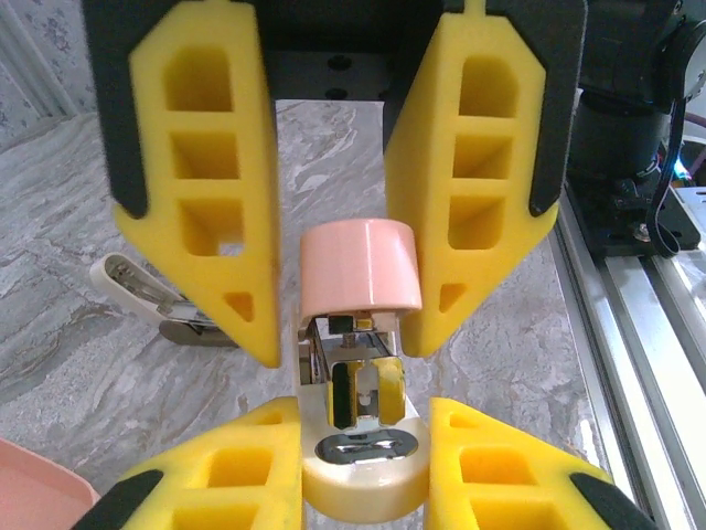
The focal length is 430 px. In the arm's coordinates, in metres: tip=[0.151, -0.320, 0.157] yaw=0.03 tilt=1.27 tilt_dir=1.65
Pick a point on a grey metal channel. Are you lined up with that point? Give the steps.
Grey metal channel: at (359, 377)
Going straight down, the gripper lands at: (364, 428)
Gap right in the image ~ 0.003 m
Gap up in the image ~ -0.002 m
Image right, in the arm's axes = (cos(yaw), sin(yaw)) = (cos(0.03), sin(0.03)) = (1.000, 0.030)
Image up, in the arm's axes = (-sin(yaw), cos(yaw)) = (-0.030, 1.000)
Move = gap right * image right + gap up * image up = 0.003 * (1.000, 0.030) + (-0.002) * (-0.030, 1.000) = (0.003, -0.002) m
New position = tip + move = (0.151, -0.320) + (0.003, -0.002) = (0.154, -0.322) m
Distance to move = sqrt(0.003**2 + (-0.002)**2) = 0.004 m
Lined up (within 0.02 m)? 0.004 < 0.02, so yes
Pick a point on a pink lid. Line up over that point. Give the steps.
Pink lid: at (361, 266)
Going straight down, the gripper lands at: (364, 428)
Gap right in the image ~ 0.006 m
Gap up in the image ~ 0.008 m
Image right, in the arm's axes = (cos(yaw), sin(yaw)) = (cos(0.03), sin(0.03)) = (1.000, 0.030)
Image up, in the arm's axes = (-sin(yaw), cos(yaw)) = (-0.030, 1.000)
Move = gap right * image right + gap up * image up = 0.006 * (1.000, 0.030) + 0.008 * (-0.030, 1.000) = (0.006, 0.008) m
New position = tip + move = (0.151, -0.320) + (0.006, 0.008) = (0.157, -0.312) m
Distance to move = sqrt(0.006**2 + 0.008**2) = 0.010 m
Already lined up (within 0.02 m)? 0.010 < 0.02, so yes
